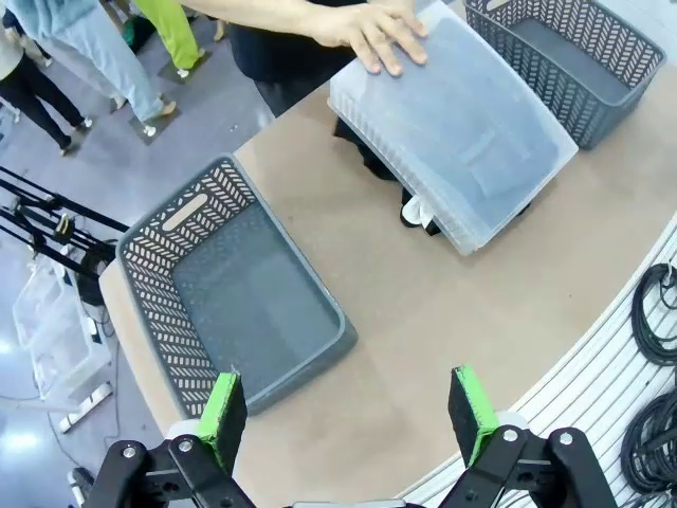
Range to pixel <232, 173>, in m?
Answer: Its depth is about 0.531 metres.
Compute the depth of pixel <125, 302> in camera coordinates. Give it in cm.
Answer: Close to 61.4 centimetres.
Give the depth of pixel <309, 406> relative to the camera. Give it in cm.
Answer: Around 48.4 centimetres.
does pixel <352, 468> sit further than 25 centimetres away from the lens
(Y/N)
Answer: Y
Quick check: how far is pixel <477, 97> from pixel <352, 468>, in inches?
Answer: Best guess: 19.3 inches.
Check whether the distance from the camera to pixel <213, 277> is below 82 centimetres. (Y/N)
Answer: Y
